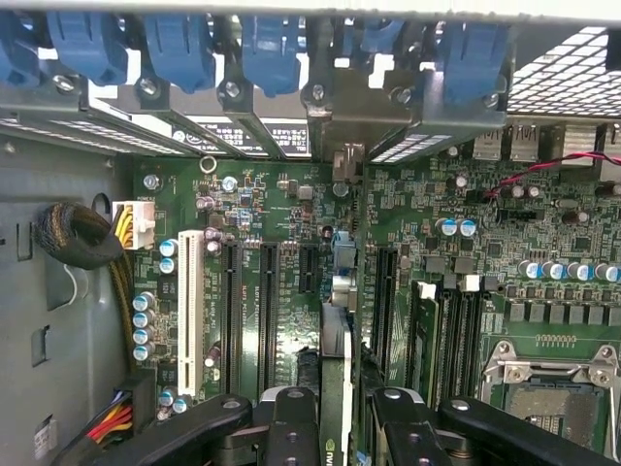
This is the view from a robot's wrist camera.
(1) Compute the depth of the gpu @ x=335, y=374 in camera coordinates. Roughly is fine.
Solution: 13 centimeters
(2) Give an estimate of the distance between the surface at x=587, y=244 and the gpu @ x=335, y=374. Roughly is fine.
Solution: 16 centimeters
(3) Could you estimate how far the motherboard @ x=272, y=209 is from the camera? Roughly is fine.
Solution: 20 centimeters
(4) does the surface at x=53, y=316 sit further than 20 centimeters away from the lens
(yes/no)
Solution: no
